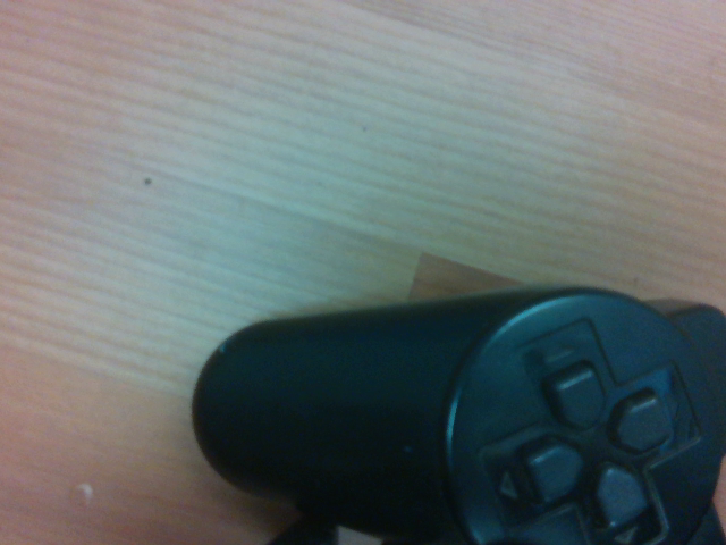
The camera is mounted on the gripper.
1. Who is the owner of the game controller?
The photo cannot show that.
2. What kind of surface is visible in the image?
The surface is light brown with a wood-grain pattern.
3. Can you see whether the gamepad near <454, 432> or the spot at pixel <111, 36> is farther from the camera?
Looks like the spot at pixel <111, 36>.
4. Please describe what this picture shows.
The picture shows part of a black game controller, with its grip and directional buttons visible, lying on a light wood-grain surface.
